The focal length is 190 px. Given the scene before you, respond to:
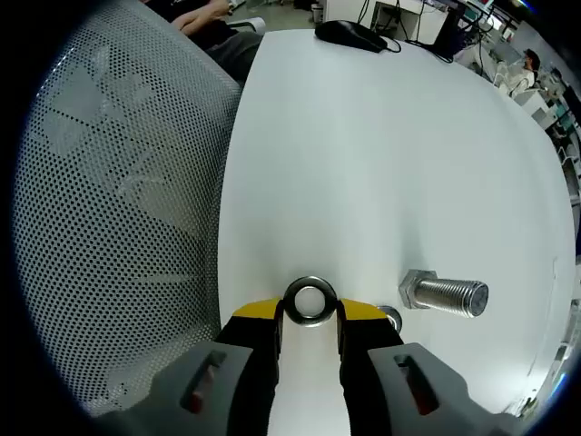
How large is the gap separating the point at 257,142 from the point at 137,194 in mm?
103

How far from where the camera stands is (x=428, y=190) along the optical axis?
135 mm

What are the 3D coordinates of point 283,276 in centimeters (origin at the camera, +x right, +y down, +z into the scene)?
(-1.2, 3.9, 12.2)

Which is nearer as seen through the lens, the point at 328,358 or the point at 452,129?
the point at 328,358

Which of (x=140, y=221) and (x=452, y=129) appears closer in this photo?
(x=140, y=221)

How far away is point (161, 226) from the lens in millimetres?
112

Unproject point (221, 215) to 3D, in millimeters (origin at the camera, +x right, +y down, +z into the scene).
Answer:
(-60, -1, 133)

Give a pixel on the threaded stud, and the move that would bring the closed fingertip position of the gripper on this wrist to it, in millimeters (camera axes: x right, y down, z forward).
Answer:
(445, 296), offset (73, -9, -46)

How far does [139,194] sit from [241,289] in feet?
0.320

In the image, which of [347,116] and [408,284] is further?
[347,116]

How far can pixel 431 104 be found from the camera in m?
0.162

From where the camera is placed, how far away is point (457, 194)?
5.27 inches

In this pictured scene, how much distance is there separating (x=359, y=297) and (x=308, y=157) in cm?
10.8

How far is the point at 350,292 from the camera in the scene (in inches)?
4.65

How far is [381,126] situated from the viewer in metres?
0.151

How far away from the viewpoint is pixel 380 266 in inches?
4.80

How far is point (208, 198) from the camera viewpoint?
15.4 cm

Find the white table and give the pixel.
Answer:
[381, 145]

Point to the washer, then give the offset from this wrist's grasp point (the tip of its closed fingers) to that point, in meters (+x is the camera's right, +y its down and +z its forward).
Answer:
[309,302], offset (-0.007, 0.000, -0.012)
